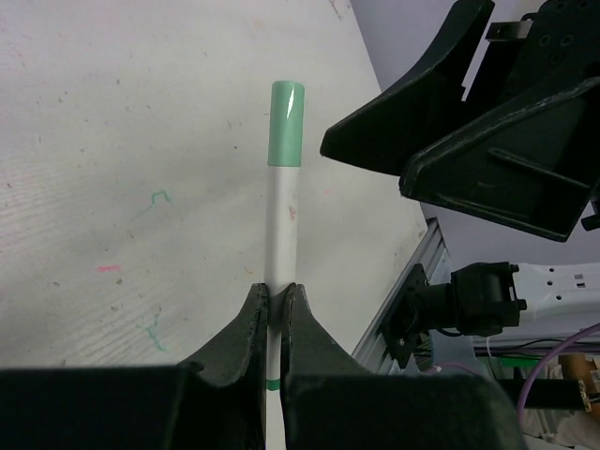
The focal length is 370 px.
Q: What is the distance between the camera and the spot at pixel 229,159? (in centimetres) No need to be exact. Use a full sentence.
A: Along the camera's viewing axis, the spot at pixel 229,159 is 31 cm out.
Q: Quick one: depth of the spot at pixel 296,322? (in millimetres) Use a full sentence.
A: Seen from the camera, the spot at pixel 296,322 lies at a depth of 98 mm.
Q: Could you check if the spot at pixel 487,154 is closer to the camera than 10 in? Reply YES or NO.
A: YES
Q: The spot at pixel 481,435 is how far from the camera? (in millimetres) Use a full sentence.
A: The depth of the spot at pixel 481,435 is 30 mm.
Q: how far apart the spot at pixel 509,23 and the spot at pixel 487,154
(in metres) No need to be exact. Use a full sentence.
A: The vector from the spot at pixel 509,23 to the spot at pixel 487,154 has a length of 0.11 m.
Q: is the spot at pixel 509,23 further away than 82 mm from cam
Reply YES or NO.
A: YES
